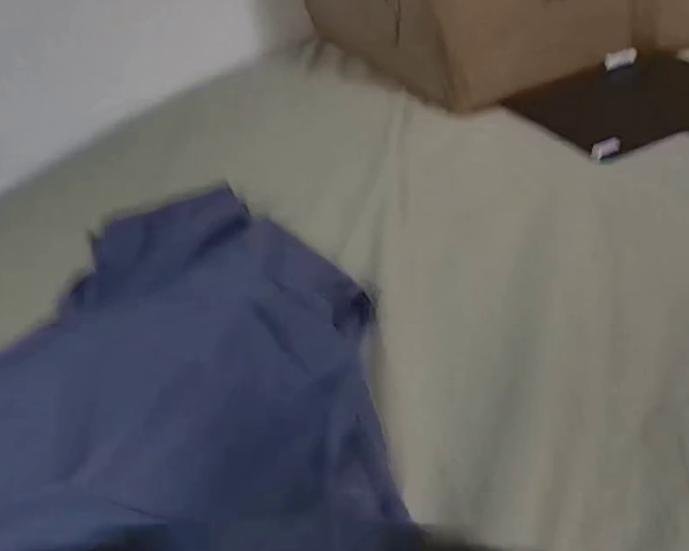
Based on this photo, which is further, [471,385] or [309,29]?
[309,29]

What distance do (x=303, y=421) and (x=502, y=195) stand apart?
0.815 ft

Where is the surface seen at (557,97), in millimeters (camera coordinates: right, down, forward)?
(227, -189, 485)

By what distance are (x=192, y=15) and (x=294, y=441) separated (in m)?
0.94

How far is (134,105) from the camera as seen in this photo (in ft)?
3.10

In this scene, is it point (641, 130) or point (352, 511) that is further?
point (641, 130)

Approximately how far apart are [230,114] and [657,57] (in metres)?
0.59

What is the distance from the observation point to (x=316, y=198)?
0.45 metres

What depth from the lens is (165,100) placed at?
927mm

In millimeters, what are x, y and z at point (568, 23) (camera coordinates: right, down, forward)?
(250, -275, 476)

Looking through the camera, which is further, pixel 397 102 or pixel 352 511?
pixel 397 102

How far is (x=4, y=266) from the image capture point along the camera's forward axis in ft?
1.91

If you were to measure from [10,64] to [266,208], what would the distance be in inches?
30.15

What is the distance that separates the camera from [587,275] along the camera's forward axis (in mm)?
300

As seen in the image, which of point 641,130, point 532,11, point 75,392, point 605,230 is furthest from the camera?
point 532,11

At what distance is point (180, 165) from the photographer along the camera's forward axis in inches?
24.25

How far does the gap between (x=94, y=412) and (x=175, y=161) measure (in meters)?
0.44

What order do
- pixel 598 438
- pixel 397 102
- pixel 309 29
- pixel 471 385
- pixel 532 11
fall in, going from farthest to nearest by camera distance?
1. pixel 309 29
2. pixel 397 102
3. pixel 532 11
4. pixel 471 385
5. pixel 598 438

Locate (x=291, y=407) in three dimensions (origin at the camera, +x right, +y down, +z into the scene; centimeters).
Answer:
(-2.5, 6.4, 23.8)

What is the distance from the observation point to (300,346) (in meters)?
0.27

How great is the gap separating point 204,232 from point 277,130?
232 millimetres

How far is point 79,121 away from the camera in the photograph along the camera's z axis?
3.014 feet

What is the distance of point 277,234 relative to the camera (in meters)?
0.40
